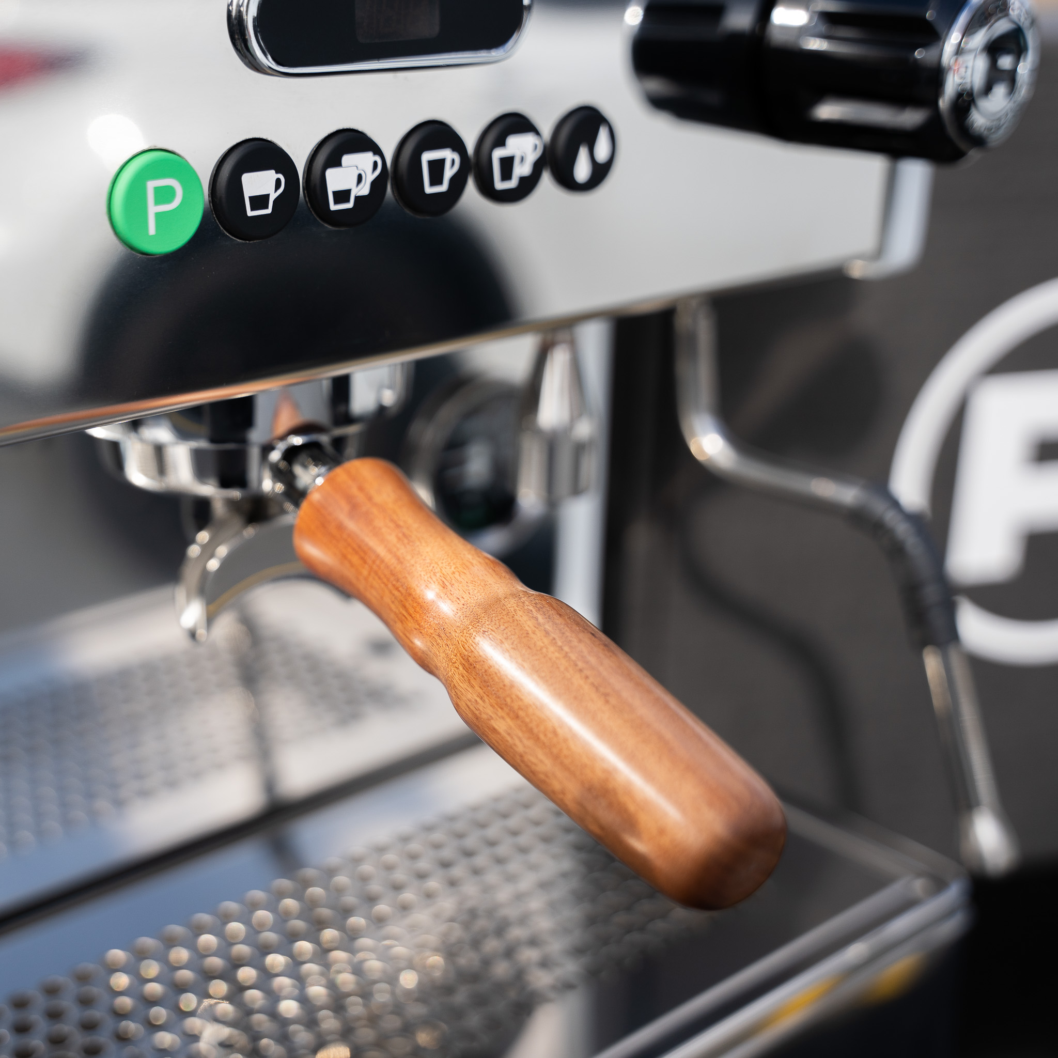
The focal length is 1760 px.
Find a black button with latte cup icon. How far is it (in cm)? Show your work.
Location: (254, 189)
Endpoints: (245, 240), (263, 140)
Size in pixels = √((263 − 245)² + (240 − 140)²) = 102 px
Physical size ≈ 2.3 cm
Depth = focal length × physical size ÷ size in pixels = 1760 × 2.3 ÷ 102 = 39.7 cm
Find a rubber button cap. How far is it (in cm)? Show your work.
Location: (156, 202)
Endpoints: (145, 253), (165, 150)
Size in pixels = √((165 − 145)² + (253 − 150)²) = 105 px
Physical size ≈ 2.3 cm
Depth = focal length × physical size ÷ size in pixels = 1760 × 2.3 ÷ 105 = 38.6 cm
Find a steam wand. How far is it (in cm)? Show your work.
Location: (908, 572)
Endpoints: (679, 306), (1018, 860)
Size in pixels = √((1018 − 679)² + (860 − 306)²) = 649 px
Physical size ≈ 21.1 cm
Depth = focal length × physical size ÷ size in pixels = 1760 × 21.1 ÷ 649 = 57.2 cm
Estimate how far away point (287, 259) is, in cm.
40.4
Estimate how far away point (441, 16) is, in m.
0.413
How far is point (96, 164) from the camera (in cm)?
37.4
